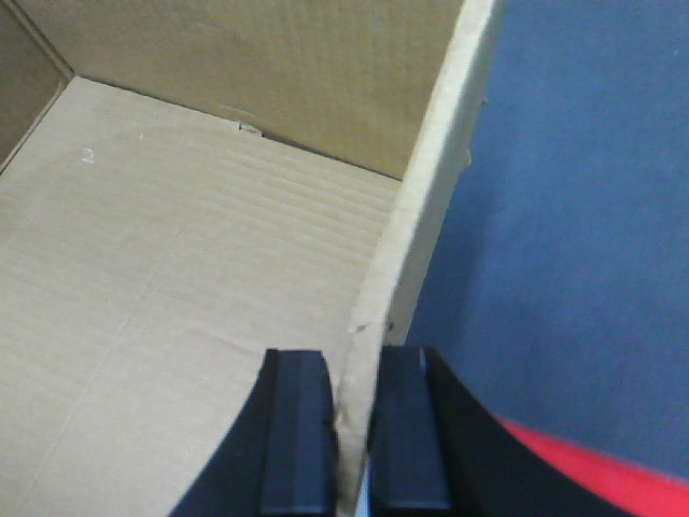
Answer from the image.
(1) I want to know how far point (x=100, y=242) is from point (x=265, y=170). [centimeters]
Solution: About 11.0 cm
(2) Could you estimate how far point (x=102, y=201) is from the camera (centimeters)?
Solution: About 34.3 cm
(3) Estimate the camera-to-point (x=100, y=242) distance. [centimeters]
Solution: About 33.0 cm
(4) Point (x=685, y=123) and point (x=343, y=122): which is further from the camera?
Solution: Point (x=685, y=123)
